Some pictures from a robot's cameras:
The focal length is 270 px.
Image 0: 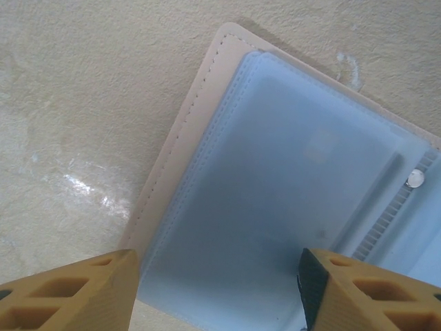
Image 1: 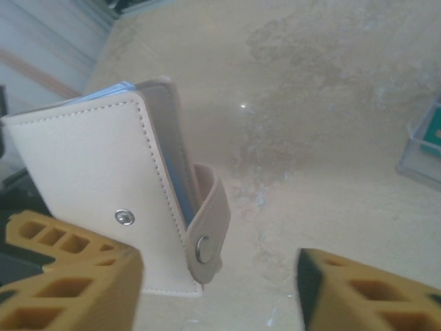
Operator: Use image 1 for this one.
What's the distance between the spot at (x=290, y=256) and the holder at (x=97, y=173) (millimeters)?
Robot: 242 millimeters
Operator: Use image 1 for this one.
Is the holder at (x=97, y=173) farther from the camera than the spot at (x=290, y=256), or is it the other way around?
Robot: The spot at (x=290, y=256)
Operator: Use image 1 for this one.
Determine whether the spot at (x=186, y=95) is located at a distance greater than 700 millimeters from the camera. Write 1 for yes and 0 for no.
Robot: 0
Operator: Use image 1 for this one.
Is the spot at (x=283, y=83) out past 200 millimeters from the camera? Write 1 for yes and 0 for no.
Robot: 1
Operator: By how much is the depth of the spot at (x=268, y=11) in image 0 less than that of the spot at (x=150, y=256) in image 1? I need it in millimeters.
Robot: 39 millimeters
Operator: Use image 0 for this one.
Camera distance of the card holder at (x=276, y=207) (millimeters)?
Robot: 96 millimeters
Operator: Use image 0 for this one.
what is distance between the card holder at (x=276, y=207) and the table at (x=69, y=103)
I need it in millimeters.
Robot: 84 millimeters
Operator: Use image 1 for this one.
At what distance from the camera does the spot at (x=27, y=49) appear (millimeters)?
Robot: 618 millimeters
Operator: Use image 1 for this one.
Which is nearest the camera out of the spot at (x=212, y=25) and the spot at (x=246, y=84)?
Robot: The spot at (x=246, y=84)
